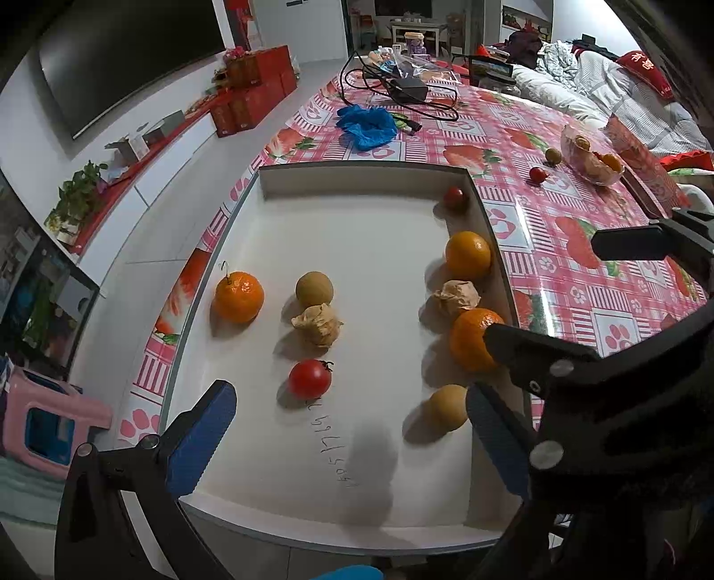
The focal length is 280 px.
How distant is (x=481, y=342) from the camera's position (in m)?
0.138

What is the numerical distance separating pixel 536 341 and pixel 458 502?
11.2 centimetres

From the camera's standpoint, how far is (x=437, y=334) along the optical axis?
6.88 inches

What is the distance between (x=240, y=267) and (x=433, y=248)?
16.1cm

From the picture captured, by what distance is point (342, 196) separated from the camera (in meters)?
0.254

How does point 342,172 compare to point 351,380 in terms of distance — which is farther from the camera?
point 342,172

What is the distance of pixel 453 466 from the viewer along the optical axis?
0.431ft

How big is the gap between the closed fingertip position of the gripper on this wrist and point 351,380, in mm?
35

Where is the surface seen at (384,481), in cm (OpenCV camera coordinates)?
(1.9, 9.9, 13.1)

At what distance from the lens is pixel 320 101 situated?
1.286 feet

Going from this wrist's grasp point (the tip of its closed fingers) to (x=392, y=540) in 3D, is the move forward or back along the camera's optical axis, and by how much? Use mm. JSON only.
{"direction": "back", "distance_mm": 23}

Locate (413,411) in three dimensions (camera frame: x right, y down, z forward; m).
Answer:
(0.037, 0.063, 0.151)

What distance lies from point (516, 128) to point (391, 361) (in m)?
0.480

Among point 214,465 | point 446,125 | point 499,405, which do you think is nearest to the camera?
point 499,405

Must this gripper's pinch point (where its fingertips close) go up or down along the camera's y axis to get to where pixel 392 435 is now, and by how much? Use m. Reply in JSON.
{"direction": "down", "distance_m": 0.041}

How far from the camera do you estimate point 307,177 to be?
24.6 cm

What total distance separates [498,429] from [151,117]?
2274 millimetres

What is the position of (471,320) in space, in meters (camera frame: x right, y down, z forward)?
(0.069, 0.009, 0.145)

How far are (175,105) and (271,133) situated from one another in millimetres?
908

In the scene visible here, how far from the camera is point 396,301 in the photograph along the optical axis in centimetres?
19.0

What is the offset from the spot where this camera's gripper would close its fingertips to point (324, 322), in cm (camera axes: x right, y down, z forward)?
(-1.5, -2.5, 2.6)

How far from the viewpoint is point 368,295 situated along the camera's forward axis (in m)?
0.195

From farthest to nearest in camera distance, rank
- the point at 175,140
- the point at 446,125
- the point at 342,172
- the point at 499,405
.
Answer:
the point at 175,140 → the point at 446,125 → the point at 342,172 → the point at 499,405

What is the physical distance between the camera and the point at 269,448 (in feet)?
0.476

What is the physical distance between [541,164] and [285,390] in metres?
0.423

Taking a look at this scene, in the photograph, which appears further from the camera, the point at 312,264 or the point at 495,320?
the point at 312,264

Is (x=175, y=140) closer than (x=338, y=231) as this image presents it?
No
